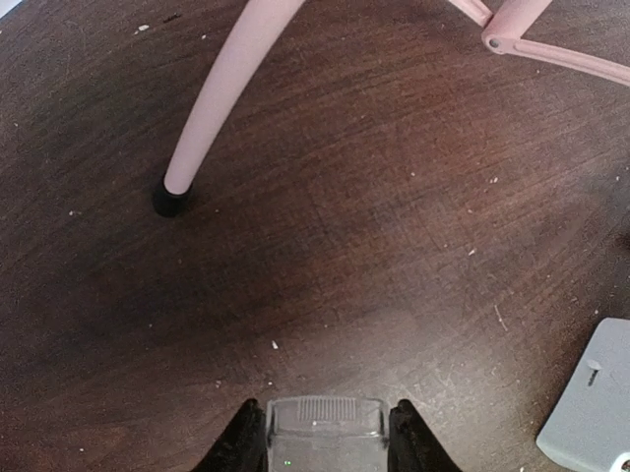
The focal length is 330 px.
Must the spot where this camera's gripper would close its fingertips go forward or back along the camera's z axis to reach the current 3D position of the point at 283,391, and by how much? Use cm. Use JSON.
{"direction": "forward", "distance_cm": 7.2}

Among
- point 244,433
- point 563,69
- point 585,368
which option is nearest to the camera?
point 244,433

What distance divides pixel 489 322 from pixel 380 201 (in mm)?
95

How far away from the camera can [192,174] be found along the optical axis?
5.45 inches

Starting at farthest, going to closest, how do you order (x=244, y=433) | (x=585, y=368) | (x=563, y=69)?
(x=563, y=69)
(x=585, y=368)
(x=244, y=433)

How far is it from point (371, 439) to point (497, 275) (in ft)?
0.45

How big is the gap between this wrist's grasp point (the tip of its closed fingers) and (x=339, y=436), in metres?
0.02

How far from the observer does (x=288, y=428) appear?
3.19 inches

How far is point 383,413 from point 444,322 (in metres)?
0.10

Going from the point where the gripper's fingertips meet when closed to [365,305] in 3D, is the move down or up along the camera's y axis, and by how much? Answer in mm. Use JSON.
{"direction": "up", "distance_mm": 22}

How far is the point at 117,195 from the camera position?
0.17 m

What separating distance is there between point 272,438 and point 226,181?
5.29 inches

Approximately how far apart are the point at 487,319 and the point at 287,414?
0.14 m

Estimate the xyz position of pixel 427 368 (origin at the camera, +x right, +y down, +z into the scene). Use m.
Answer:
(0.058, 0.068, 0.170)

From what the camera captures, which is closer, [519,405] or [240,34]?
[240,34]

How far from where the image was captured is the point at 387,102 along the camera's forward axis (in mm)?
183

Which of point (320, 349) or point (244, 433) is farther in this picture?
point (320, 349)

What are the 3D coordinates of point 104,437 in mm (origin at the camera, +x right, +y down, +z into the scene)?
(-139, 122, 156)

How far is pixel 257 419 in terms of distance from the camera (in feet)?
0.28

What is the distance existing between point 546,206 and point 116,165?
27.4 cm

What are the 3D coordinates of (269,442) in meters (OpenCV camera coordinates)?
(-0.015, 0.054, 0.080)

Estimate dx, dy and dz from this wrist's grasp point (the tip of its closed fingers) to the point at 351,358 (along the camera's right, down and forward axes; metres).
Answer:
(0.014, 0.007, 0.075)

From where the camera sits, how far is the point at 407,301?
173 mm

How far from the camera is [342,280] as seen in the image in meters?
0.17

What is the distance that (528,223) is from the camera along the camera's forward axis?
0.18 metres

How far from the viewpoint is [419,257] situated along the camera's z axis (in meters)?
0.17

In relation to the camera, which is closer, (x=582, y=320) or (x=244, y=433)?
(x=244, y=433)
